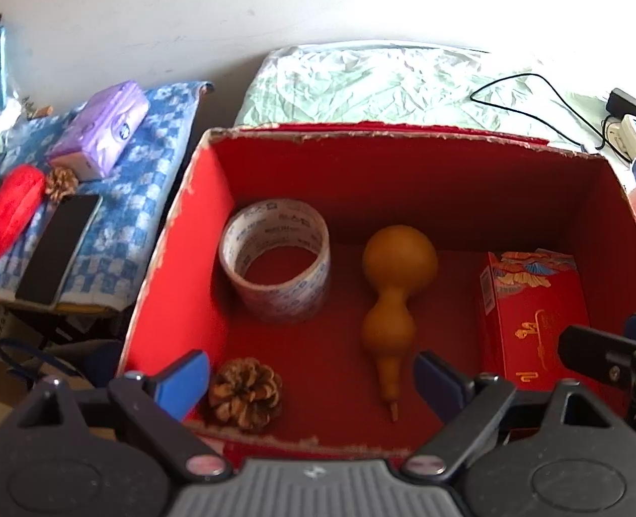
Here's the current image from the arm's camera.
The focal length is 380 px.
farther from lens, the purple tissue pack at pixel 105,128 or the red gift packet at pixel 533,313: the purple tissue pack
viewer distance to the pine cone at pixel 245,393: 23.4 centimetres
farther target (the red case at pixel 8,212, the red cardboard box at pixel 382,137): the red case
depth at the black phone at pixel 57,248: 38.8 centimetres
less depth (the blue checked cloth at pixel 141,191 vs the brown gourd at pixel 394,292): the brown gourd
